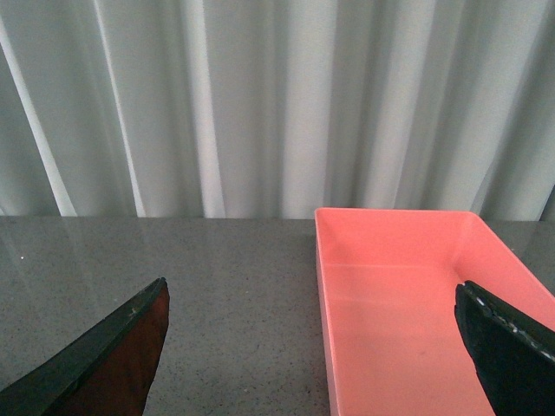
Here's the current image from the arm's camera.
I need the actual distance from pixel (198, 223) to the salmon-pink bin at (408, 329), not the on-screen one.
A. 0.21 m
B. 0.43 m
B.
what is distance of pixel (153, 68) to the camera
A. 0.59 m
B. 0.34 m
A.
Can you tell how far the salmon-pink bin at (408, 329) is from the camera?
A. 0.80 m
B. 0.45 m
B.
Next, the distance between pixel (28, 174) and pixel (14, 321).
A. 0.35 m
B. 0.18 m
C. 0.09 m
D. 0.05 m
A.
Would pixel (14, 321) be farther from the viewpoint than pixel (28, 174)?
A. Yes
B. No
B.
